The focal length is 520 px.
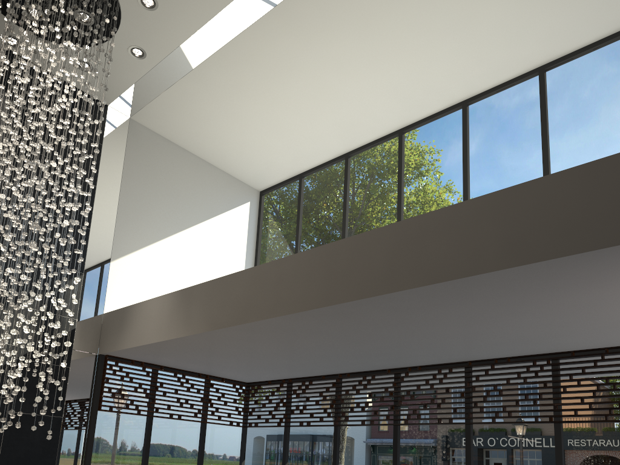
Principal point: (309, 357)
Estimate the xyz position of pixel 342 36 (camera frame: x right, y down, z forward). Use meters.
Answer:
(0.34, -3.27, 5.30)

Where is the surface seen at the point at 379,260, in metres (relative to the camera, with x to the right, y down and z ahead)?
(0.48, -0.67, 3.58)

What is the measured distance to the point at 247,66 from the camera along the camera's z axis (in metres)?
5.78

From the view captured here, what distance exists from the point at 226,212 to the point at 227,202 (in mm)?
170

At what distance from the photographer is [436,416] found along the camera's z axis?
564 cm

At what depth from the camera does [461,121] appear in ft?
20.1

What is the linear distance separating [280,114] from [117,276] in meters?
2.86

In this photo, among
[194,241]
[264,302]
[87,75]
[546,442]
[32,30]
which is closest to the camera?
[264,302]

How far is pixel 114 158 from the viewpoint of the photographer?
21.4 ft

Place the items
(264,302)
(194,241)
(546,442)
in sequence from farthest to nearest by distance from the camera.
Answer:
(194,241) > (546,442) > (264,302)

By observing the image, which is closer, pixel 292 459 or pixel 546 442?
pixel 546 442

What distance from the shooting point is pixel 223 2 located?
4989 millimetres

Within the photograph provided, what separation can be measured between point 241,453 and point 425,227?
506cm

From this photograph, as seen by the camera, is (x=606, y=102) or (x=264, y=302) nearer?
(x=264, y=302)

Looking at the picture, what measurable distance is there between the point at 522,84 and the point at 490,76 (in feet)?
1.14

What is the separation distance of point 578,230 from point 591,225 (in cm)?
6

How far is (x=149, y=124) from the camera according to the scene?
22.5ft

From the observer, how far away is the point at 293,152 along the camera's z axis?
732 cm

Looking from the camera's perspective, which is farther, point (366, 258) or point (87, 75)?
point (87, 75)

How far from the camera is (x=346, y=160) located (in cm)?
725

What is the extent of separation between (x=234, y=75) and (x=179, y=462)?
473cm

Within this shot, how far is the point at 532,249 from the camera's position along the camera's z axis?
288 cm

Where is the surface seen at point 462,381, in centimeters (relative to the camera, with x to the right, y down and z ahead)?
(159, 25, 543)
